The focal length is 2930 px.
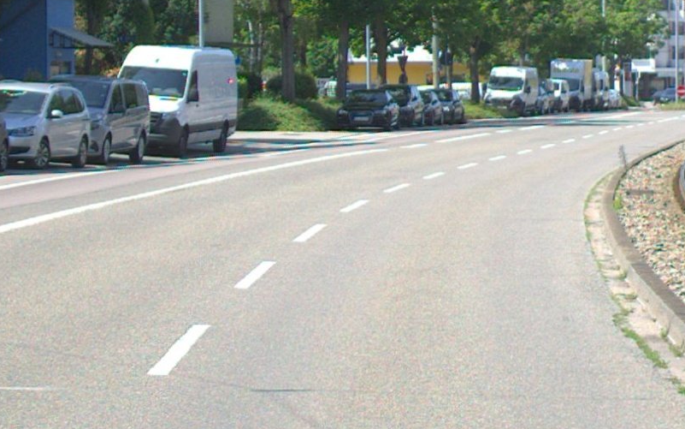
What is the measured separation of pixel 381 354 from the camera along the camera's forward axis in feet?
53.2

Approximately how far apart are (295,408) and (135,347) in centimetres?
293

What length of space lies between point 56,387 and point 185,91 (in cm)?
5678

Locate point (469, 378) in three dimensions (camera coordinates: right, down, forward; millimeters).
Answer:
(644, 834, 14977)

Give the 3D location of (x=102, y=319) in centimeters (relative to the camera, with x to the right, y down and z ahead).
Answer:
(-149, 65, 1829)

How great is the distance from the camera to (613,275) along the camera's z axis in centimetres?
2278

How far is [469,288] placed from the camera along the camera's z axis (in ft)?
69.3

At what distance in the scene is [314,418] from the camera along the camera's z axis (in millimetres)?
13280

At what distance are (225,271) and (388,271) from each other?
143 centimetres

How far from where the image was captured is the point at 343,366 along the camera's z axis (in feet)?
51.3

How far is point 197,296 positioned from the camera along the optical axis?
19.9 metres

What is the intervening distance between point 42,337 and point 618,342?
3371mm

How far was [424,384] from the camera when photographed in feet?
48.6

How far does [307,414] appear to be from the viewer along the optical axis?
13.4 metres

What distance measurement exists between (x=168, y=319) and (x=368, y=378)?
3.59m

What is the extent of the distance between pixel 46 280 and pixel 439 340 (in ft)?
16.6

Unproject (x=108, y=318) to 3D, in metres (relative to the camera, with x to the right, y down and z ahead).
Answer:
(-1.45, 0.64, 18.25)

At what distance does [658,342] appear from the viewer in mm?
17369
